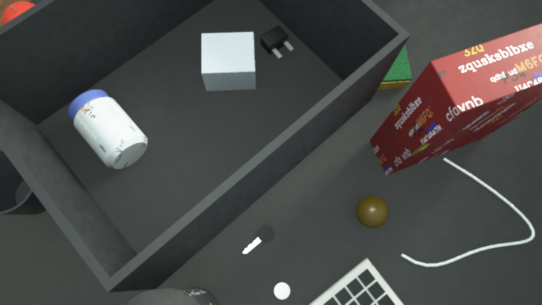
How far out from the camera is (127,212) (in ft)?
1.773

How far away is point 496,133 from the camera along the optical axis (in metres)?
0.591

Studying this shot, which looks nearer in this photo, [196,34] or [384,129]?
[384,129]

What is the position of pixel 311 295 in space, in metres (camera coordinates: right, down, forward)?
(0.052, 0.184, 0.516)

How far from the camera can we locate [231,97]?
0.596 meters

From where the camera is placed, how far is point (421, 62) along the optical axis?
2.051 feet

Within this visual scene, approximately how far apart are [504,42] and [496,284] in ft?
1.058

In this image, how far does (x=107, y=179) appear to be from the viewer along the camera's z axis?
0.553 m

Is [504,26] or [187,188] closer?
[187,188]

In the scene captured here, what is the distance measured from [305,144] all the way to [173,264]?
213 mm

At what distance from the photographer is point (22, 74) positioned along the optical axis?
1.603ft

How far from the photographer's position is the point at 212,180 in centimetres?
55.7

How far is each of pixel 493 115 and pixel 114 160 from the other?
45.1 cm

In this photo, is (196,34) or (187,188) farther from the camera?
(196,34)

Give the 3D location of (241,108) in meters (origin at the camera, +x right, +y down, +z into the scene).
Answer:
(-0.044, -0.066, 0.591)

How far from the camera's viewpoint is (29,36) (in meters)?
0.456

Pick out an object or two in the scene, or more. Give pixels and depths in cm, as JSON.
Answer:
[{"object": "coin", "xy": [282, 290], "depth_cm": 51.5}, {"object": "jar", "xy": [107, 129], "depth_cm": 50.9}, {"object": "box", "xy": [462, 100], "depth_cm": 36.0}]

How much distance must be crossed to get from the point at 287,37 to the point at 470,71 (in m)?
0.303
